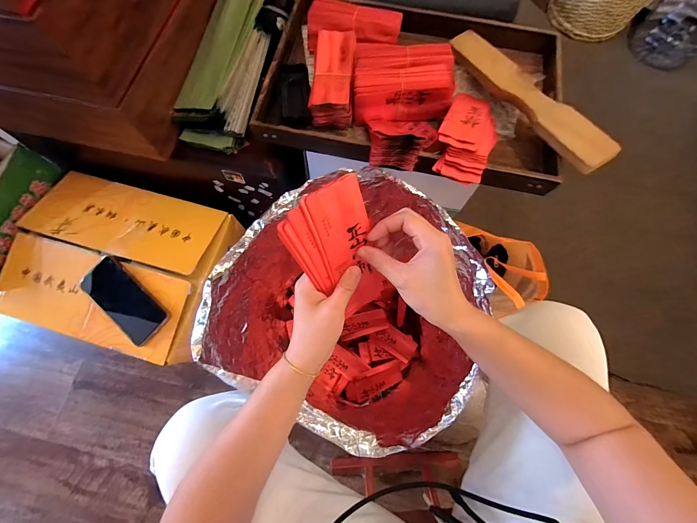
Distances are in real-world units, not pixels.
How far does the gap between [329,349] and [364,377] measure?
0.426 meters

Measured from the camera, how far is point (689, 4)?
3.738ft

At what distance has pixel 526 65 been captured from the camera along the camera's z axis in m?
0.552

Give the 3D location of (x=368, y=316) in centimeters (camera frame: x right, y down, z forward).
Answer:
(5.2, 14.0, 76.8)

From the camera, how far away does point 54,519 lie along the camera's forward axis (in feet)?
2.375

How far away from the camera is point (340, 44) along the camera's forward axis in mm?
487

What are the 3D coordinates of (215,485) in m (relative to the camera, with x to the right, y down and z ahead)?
(-0.130, 0.218, 0.292)

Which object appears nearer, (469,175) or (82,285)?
(469,175)

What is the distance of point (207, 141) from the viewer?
1.697ft

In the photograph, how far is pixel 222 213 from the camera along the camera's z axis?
60.0cm

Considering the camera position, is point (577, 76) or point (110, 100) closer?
point (110, 100)

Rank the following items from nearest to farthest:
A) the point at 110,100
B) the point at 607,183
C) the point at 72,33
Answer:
the point at 72,33 < the point at 110,100 < the point at 607,183

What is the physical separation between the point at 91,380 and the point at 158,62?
0.810 meters

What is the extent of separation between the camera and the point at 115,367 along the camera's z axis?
0.806 m

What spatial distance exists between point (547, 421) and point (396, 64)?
0.515m

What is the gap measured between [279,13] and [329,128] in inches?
10.74

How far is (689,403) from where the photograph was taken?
82.0 cm

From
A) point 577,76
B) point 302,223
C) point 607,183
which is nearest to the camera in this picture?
point 302,223

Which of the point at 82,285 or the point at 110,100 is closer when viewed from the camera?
the point at 110,100

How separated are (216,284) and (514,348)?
1.193 feet

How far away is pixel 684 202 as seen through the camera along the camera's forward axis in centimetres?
98.2

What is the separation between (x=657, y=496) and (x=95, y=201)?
893mm

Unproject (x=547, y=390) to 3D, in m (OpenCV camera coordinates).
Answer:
(0.202, 0.131, 0.305)
